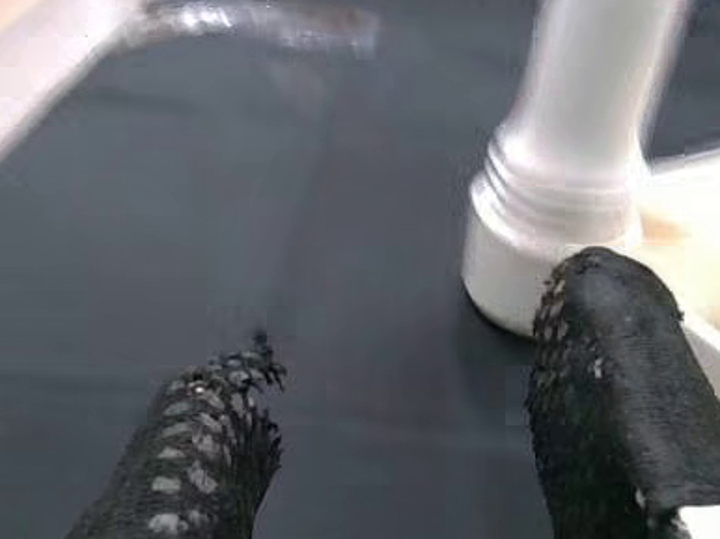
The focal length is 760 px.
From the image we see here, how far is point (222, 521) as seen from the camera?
6.9cm

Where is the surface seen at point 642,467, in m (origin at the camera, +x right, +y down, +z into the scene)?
(0.023, 0.016, 0.062)

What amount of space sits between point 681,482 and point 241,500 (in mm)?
41

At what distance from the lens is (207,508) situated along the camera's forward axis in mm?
67

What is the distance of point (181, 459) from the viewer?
71mm

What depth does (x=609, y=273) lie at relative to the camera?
0.083 metres

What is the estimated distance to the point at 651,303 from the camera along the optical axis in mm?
78

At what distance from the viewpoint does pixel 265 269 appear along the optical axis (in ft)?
0.830

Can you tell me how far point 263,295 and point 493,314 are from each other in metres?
0.072

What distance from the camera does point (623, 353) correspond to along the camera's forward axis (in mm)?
71

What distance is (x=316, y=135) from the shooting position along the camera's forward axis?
13.18 inches

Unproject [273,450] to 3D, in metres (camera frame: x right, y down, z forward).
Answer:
(-0.011, 0.024, 0.097)

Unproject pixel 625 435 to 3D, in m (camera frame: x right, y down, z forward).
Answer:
(0.023, 0.014, 0.065)

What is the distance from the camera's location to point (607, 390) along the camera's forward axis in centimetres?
6.9
